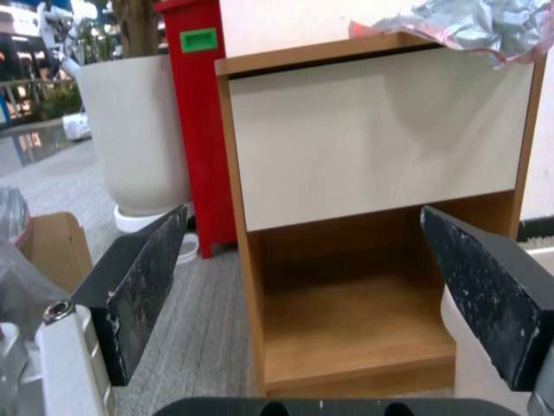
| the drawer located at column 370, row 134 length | 35.5 cm. |
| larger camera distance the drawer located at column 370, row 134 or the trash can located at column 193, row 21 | The trash can. |
